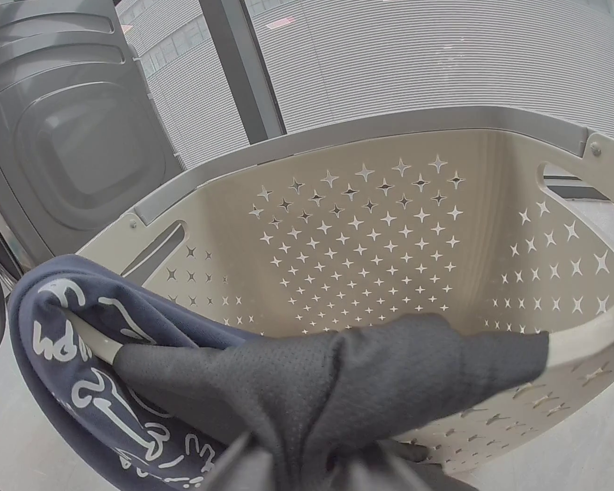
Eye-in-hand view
### For this photo, is the point at (296, 188) or the point at (321, 267) closer to the camera?
The point at (296, 188)

### More than 200 mm between the camera and the point at (287, 289)? True or false?
True

### Along the viewing direction, how far away is the point at (345, 199)?
Approximately 284 mm

### Depth of the point at (198, 141) from the viewer?
Approximately 893 mm

### Range to the point at (223, 66)?
Approximately 622 mm

### Looking at this photo, what's the depth of the point at (307, 216)?
Approximately 303 mm

### What is the true 3D distance from the point at (345, 199) to the point at (223, 66)?
Approximately 653 mm

